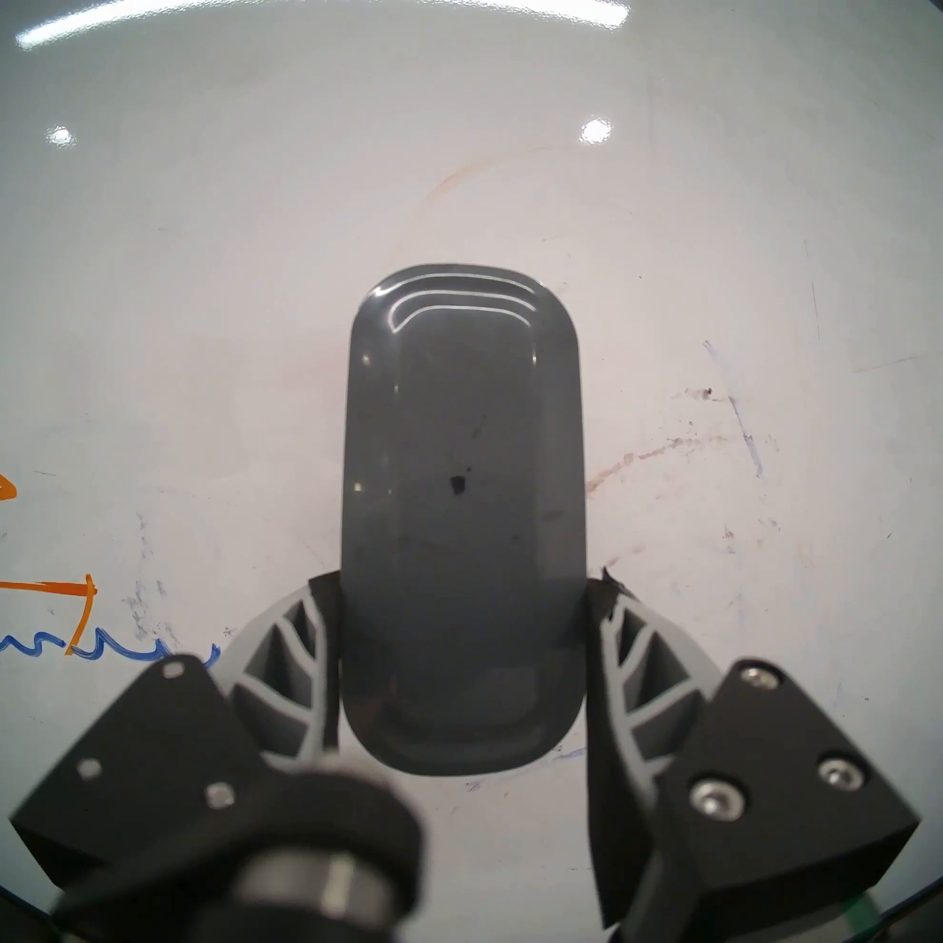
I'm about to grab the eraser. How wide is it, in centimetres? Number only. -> 5.8
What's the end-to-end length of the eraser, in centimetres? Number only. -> 12.7
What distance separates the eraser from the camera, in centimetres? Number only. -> 10.8
